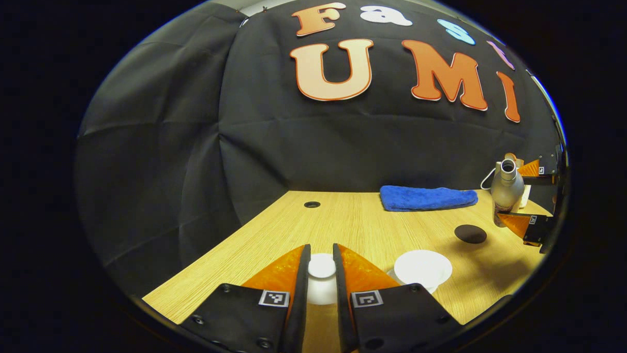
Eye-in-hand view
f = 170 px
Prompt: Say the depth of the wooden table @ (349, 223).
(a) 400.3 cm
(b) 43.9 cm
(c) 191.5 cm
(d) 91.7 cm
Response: b

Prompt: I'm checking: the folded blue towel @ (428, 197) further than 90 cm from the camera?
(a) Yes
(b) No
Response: b

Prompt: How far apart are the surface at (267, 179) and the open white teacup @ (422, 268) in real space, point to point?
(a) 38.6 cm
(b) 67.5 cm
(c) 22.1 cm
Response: b

